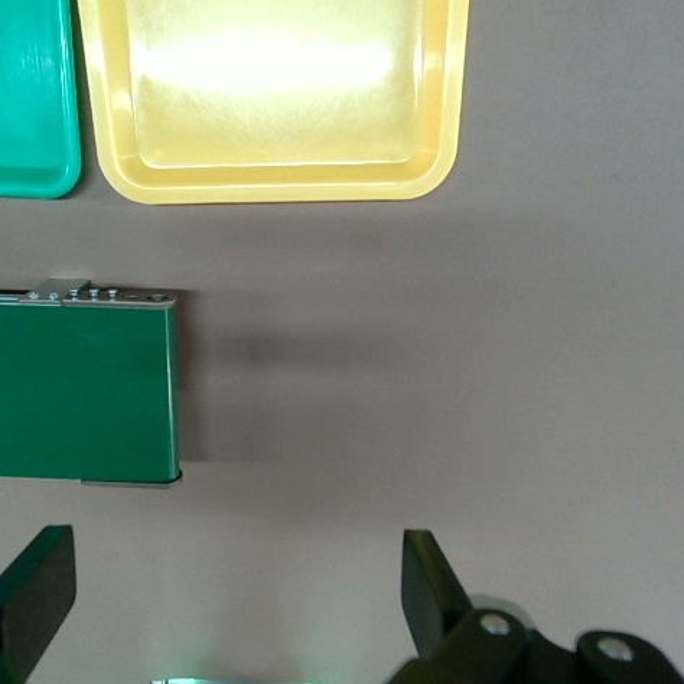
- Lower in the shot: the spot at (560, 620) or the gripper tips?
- The spot at (560, 620).
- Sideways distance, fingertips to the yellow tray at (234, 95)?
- 0.8 in to the left.
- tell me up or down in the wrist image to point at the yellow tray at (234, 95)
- Up.
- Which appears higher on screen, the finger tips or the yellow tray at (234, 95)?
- The yellow tray at (234, 95).
